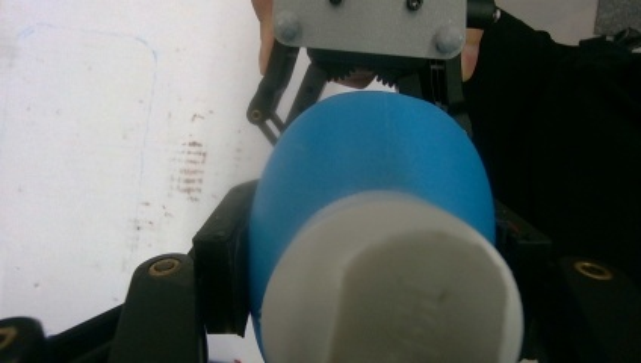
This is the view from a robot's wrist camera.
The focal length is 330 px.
(1) Compute the depth of the white faceted cap located at (x=393, y=289) in camera coordinates.
Solution: It's roughly 55 mm from the lens.
(2) Of the two, point (x=446, y=254) and point (x=118, y=29), which is closest to the camera?
Solution: point (x=446, y=254)
(3) How far from the camera would you say point (x=564, y=126) is?
Solution: 402 mm or so.
(4) i need the depth for point (x=24, y=86)
Solution: Point (x=24, y=86) sits about 402 mm away.
